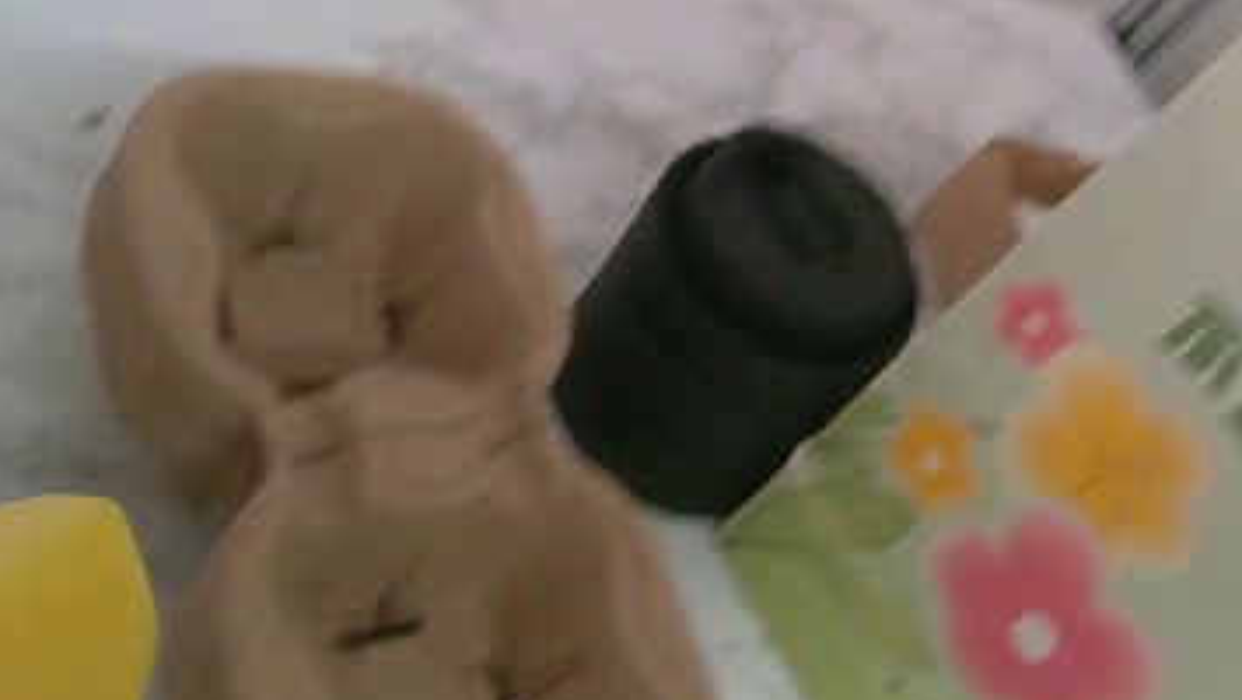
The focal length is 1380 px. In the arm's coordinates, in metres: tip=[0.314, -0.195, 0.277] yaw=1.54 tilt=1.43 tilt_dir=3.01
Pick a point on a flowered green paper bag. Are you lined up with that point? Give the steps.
Flowered green paper bag: at (1131, 596)
Going straight down, the gripper lands: below the picture
Offset right in the picture: about 0.178 m
Offset up in the picture: about 0.138 m
Picture right, in the arm's axes = (cos(yaw), sin(yaw)) = (cos(1.54), sin(1.54)) = (0.031, 1.000)
Picture up, in the arm's axes = (-sin(yaw), cos(yaw)) = (-1.000, 0.031)
Move = offset right * picture right + offset up * picture up = 0.178 * (0.031, 1.000) + 0.138 * (-1.000, 0.031) = (-0.132, 0.182) m
New position = tip + move = (0.314, -0.195) + (-0.132, 0.182) = (0.182, -0.013) m
Length of the move = sqrt((-0.132)^2 + 0.182^2) = 0.225 m
Lined up (within 0.02 m)? 0.225 >= 0.02, so no
